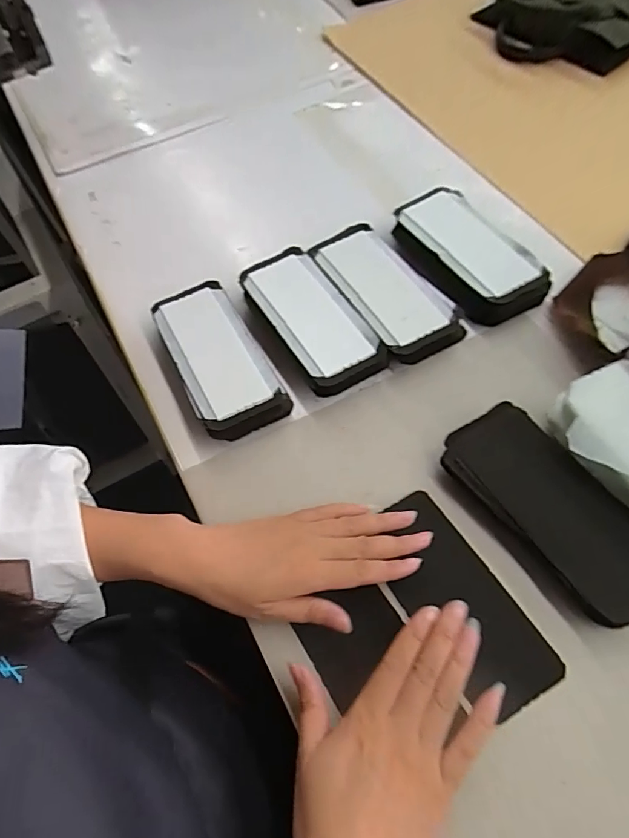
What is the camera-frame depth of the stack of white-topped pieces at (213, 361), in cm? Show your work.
Opposite edges: (189, 289), (254, 431)
Real size across the line of sight ≈ 14.7 cm
Apparent size = √((254 − 189)² + (431 − 289)²) = 156 px
Focal length ≈ 480 px
Depth = focal length × real size / apparent size = 480 × 14.7 / 156 = 45.2 cm
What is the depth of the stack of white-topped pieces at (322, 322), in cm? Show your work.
Opposite edges: (270, 258), (358, 383)
Real size across the line of sight ≈ 14.8 cm
Apparent size = √((358 − 270)² + (383 − 258)²) = 153 px
Depth = focal length × real size / apparent size = 480 × 14.8 / 153 = 46.4 cm
